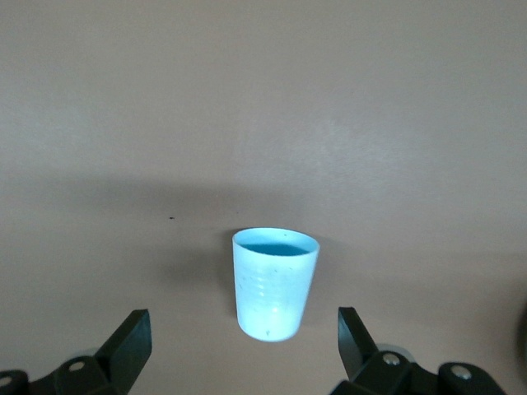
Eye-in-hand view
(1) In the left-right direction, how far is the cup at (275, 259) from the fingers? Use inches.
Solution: Roughly 0.7 in to the right for the cup at (275, 259).
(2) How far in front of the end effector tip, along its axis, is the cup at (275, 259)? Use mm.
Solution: 75 mm along the approach axis.
